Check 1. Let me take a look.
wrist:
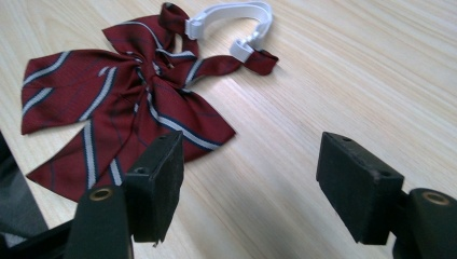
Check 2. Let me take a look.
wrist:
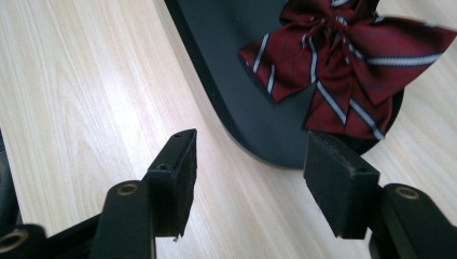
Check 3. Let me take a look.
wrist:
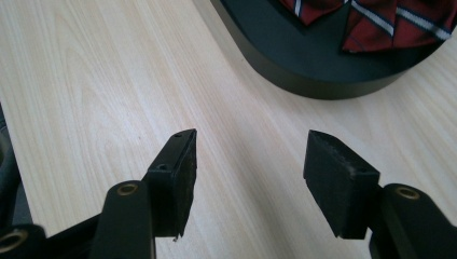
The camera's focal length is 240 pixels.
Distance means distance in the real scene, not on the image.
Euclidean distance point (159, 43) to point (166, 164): 6.0 in
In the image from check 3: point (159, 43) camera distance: 7.7 in
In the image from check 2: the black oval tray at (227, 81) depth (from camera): 8.6 in
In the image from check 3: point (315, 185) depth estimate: 3.7 in
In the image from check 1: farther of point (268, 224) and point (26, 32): point (26, 32)
